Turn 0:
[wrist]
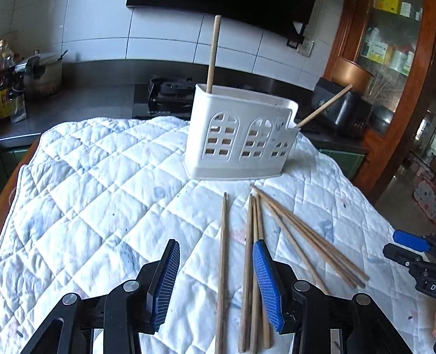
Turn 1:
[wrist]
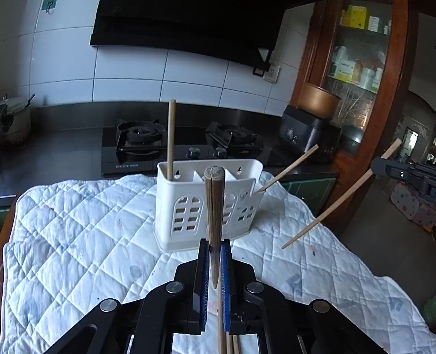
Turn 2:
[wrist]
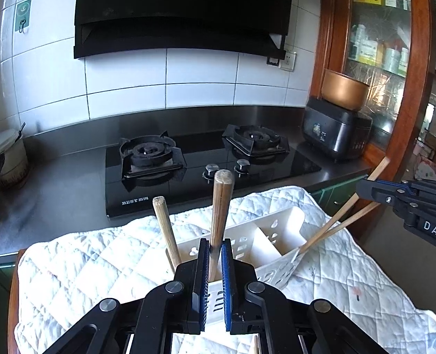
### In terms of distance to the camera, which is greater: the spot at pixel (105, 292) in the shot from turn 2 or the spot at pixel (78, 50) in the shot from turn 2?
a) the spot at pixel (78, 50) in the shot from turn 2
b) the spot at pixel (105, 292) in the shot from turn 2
a) the spot at pixel (78, 50) in the shot from turn 2

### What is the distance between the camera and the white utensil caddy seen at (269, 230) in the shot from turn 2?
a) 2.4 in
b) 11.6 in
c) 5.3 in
b) 11.6 in

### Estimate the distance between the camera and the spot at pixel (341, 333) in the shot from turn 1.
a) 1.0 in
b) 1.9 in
b) 1.9 in

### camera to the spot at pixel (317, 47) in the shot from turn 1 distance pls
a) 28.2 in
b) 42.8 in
b) 42.8 in

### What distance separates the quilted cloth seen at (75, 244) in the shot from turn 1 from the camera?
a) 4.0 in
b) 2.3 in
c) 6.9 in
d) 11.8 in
d) 11.8 in

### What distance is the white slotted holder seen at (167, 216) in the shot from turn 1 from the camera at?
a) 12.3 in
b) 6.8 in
a) 12.3 in

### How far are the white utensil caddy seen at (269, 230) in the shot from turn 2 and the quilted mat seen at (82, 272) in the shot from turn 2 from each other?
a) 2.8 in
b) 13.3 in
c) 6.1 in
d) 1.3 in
b) 13.3 in

